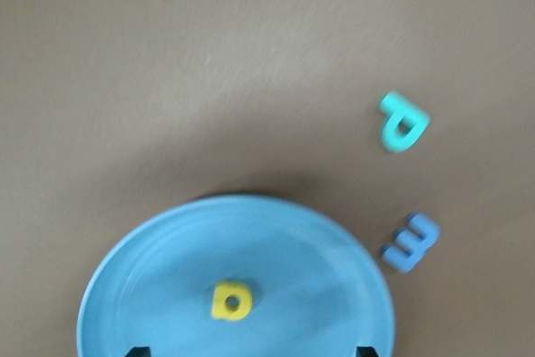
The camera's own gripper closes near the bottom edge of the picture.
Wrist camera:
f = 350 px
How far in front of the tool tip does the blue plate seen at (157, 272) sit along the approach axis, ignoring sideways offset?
Roughly 0.061 m.
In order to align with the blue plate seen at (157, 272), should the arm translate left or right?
Left.
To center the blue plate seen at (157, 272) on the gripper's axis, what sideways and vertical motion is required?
0.066 m to the left / 0.025 m up.
